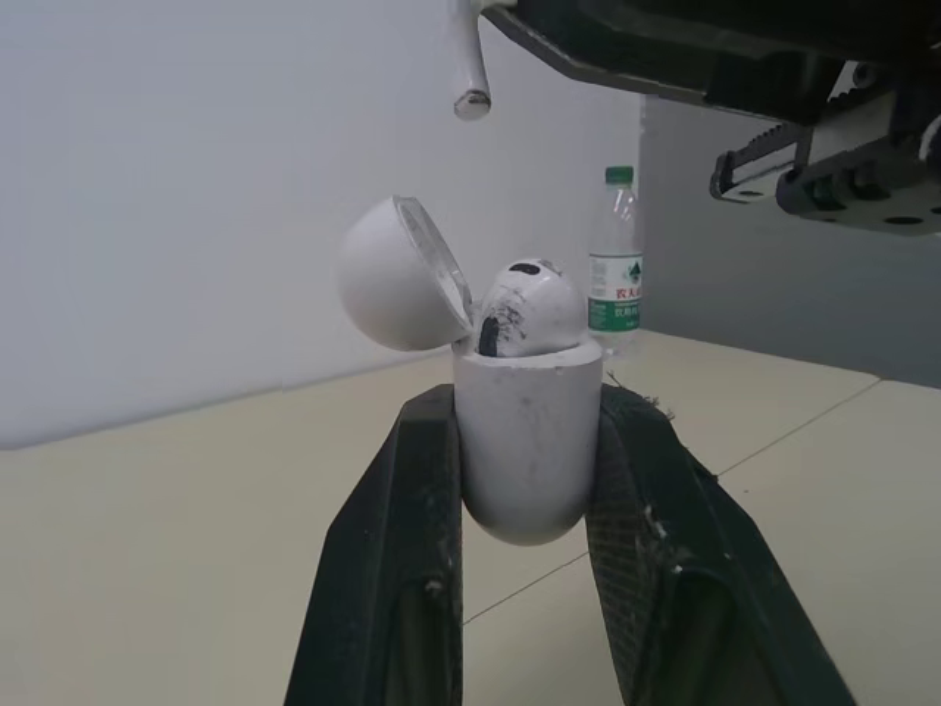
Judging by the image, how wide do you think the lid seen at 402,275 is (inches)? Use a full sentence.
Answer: The breadth of the lid seen at 402,275 is about 0.7 in.
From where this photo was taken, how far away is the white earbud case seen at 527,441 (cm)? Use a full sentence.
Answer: Measured from the camera, the white earbud case seen at 527,441 is 7.5 cm away.
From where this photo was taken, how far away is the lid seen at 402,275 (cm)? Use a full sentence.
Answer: The lid seen at 402,275 is at a depth of 7.4 cm.
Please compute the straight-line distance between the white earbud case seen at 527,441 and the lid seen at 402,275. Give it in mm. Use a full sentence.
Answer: The segment joining the white earbud case seen at 527,441 and the lid seen at 402,275 has a length of 27 mm.
